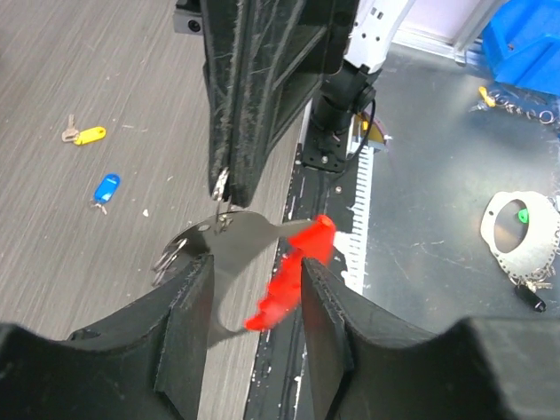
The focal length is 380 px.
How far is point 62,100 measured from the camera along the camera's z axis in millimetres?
584

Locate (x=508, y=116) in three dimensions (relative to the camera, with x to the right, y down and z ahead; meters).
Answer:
(0.443, -0.180, 0.761)

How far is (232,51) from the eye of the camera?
0.379ft

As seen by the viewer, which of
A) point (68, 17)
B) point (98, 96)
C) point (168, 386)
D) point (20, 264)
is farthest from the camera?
point (68, 17)

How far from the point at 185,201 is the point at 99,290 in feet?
0.55

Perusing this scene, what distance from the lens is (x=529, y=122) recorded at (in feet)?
2.50

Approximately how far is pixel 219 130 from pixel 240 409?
41.8 cm

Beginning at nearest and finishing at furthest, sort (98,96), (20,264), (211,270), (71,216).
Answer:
(211,270), (20,264), (71,216), (98,96)

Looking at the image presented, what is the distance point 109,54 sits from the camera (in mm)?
642

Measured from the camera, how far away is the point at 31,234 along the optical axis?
0.48 m

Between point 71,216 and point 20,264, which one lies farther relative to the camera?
point 71,216

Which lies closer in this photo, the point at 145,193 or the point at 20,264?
the point at 20,264

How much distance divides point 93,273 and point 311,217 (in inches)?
12.26

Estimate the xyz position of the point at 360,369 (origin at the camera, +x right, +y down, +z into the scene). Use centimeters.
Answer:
(1.2, 2.4, 5.8)

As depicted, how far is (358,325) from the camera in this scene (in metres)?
0.08

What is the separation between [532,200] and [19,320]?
0.79 meters

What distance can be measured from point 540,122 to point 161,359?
89.9 centimetres

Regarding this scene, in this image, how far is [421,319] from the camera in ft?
1.77

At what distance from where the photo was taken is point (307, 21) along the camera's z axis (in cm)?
14.8

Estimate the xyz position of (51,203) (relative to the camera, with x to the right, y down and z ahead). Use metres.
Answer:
(-0.314, -0.008, 0.508)

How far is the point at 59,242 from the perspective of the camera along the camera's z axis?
48.8cm

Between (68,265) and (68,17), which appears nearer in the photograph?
(68,265)

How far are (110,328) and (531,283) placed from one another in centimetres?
67.1
